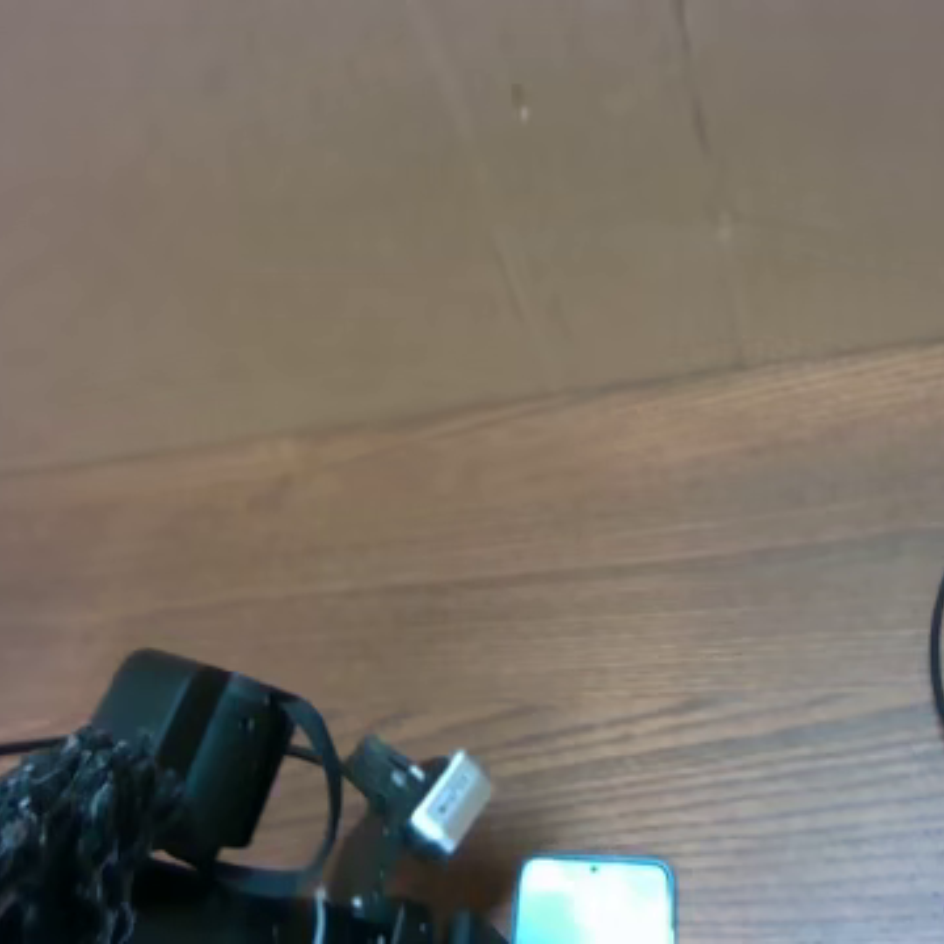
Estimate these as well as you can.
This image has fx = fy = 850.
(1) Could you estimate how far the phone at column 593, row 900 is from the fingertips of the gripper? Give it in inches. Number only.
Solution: 14.5
